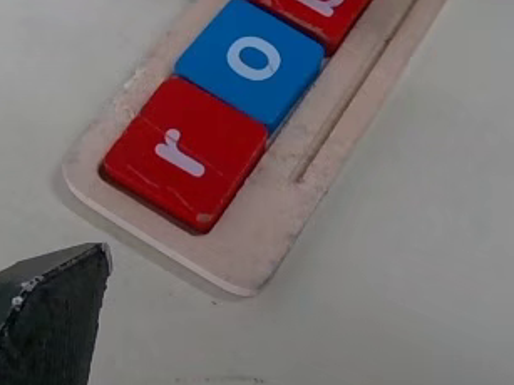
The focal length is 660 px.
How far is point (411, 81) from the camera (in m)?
0.190
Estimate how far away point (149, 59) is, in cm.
18.3
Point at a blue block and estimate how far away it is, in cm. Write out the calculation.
Position in the image: (248, 59)
Endpoints: (205, 31), (303, 93)
Size in pixels = √((303 - 205)² + (93 - 31)²) = 116 px
True size ≈ 3.2 cm
Distance from the camera = focal length × true size / size in pixels = 660 × 3.2 / 116 = 18.2 cm
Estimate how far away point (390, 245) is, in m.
0.170
